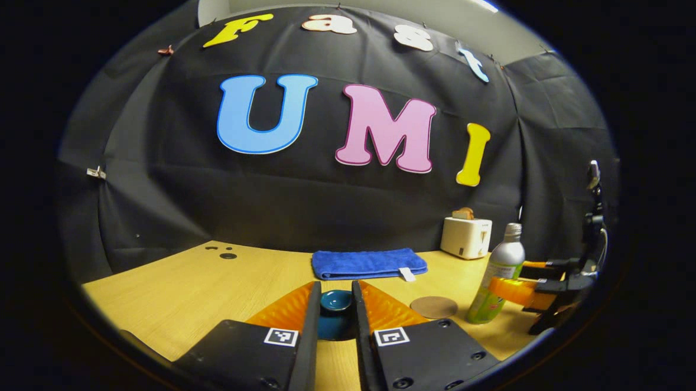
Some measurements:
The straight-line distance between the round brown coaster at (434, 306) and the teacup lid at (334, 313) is 31.3 centimetres.
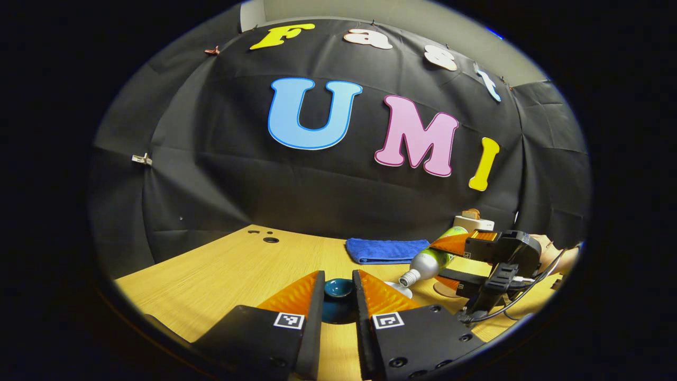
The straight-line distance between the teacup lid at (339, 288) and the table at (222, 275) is 28.4 centimetres.
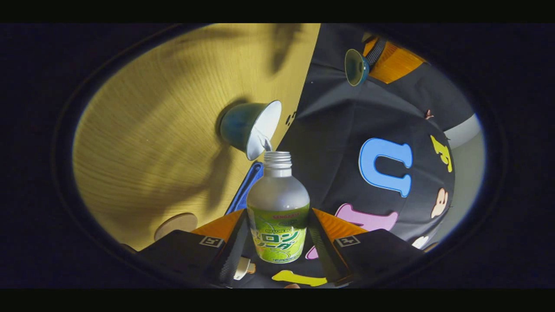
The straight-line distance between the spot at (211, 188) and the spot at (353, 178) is 47.1 centimetres.
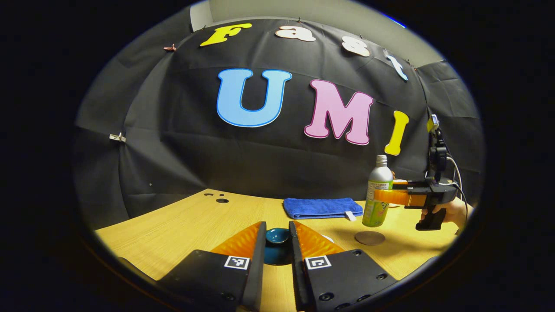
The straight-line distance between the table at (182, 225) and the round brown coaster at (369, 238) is 52.6 centimetres.
